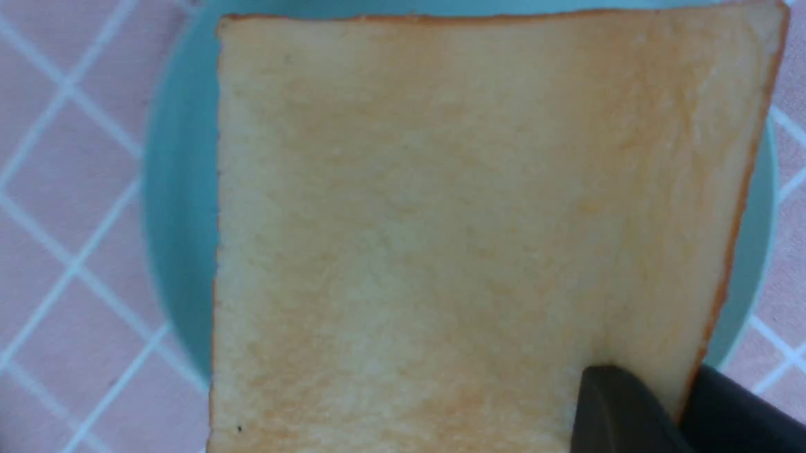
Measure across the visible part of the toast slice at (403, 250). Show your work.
Real size ~ 10.4 cm
Edge pixels: (217, 250), (732, 250)
Apparent size = 732 - 217 = 515 px
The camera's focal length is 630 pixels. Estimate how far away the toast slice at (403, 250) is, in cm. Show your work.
Depth = focal length * real size / apparent size = 630 * 10.4 / 515 = 12.7 cm
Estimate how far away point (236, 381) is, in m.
0.144
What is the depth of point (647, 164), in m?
0.113
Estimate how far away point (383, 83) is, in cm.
12.9
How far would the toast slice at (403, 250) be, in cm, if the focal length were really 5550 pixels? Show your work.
Depth = focal length * real size / apparent size = 5550 * 10.4 / 515 = 112.1 cm
